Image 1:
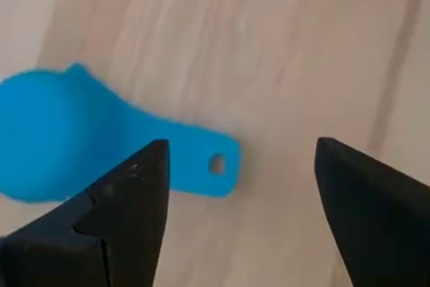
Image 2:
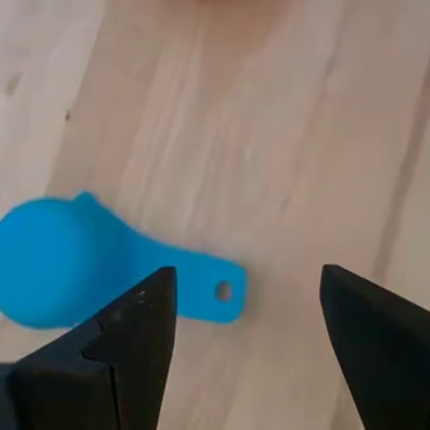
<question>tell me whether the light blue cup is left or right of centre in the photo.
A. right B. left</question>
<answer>B</answer>
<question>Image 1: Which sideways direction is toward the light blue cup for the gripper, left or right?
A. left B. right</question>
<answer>A</answer>
